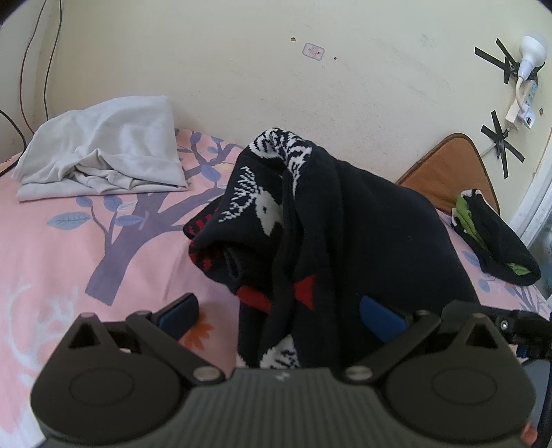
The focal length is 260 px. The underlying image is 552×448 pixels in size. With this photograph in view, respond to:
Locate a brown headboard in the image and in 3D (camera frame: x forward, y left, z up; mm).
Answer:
[449,165], at (459, -362, 153)

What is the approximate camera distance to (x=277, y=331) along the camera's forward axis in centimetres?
11.9

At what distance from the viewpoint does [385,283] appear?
0.129m

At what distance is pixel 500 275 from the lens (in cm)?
33.7

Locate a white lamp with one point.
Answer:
(531, 55)

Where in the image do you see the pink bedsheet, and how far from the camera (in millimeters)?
[69,262], 135 millimeters

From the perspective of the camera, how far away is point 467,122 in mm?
415

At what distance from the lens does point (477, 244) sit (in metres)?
0.369

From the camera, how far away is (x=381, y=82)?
38.0 cm

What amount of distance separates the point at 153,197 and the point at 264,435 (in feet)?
0.798

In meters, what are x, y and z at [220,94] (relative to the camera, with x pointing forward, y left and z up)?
(0.384, 0.105, 0.243)

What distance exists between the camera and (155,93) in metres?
0.367

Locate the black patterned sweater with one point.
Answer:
[331,221]

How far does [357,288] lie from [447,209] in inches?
20.08

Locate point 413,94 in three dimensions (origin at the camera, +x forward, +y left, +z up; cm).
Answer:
(39.0, -25.0, 27.1)

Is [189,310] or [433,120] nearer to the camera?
[189,310]

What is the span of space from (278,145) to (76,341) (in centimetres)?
14.3

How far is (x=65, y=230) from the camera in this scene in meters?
0.154

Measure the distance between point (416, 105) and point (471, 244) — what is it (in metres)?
0.284

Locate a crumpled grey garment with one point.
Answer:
[104,155]

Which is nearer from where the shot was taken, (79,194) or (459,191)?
(79,194)

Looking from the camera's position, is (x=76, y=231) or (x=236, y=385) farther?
(x=76, y=231)
